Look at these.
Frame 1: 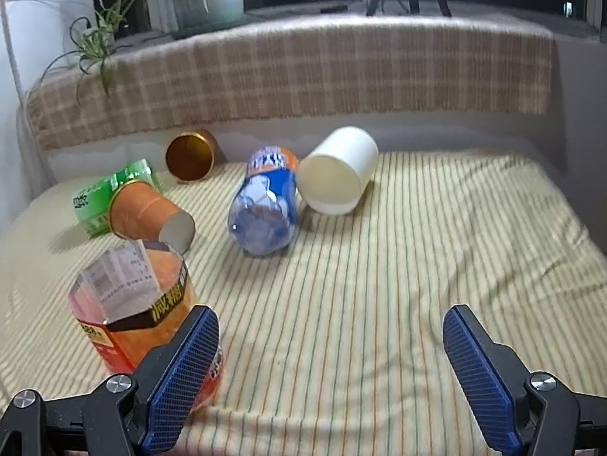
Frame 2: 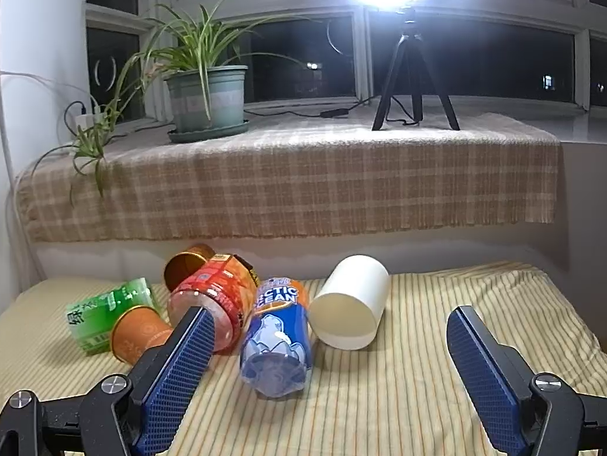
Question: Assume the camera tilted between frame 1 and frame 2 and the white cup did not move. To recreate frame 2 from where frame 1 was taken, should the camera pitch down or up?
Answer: Up

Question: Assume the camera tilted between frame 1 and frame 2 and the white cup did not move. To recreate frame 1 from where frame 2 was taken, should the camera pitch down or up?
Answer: Down

